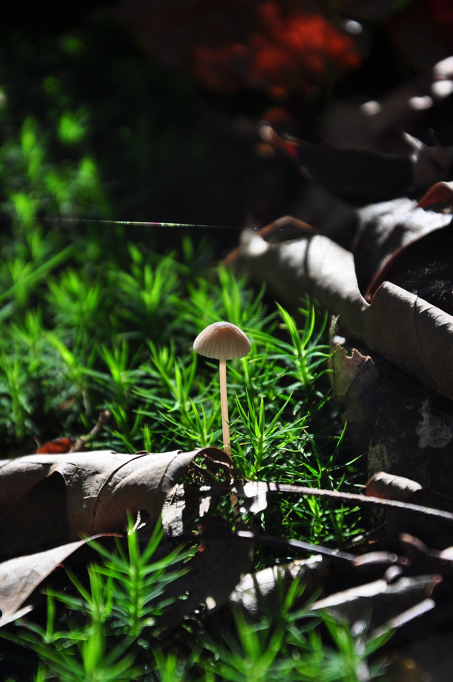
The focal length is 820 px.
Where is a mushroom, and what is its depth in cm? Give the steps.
Location: (222, 352)
Edge pixels: (221, 322), (231, 458)
Size in the image = sqrt((231 - 221)^2 + (458 - 322)^2) = 136 px
True size ≈ 3.4 cm
Distance = focal length * true size / size in the image = 820 * 3.4 / 136 = 20.5 cm
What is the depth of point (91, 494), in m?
0.205
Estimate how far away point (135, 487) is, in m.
0.201
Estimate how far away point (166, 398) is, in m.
0.238
